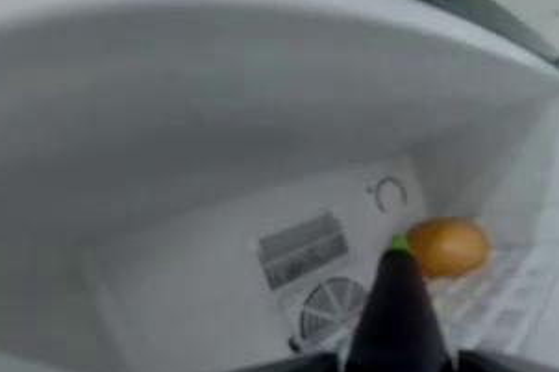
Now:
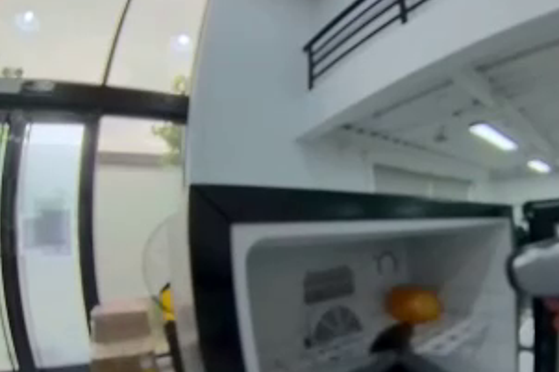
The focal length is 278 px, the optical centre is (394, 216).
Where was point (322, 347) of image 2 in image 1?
[319, 346]
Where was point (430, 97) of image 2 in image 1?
hidden
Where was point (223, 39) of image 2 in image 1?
hidden
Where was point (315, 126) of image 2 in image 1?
hidden
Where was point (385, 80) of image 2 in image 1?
hidden
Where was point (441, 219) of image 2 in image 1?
[484, 32]
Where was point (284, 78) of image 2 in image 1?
hidden
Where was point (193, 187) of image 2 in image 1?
moved
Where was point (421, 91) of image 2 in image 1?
hidden
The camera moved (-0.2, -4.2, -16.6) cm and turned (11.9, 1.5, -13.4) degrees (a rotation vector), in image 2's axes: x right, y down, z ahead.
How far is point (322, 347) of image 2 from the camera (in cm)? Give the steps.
Same point in image 1: (319, 346)
Lens distortion: too large to triangulate
Depth ~ 36.8 cm
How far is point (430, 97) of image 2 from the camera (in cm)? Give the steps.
Same point in image 1: hidden, so can't triangulate
Depth ~ 287.5 cm
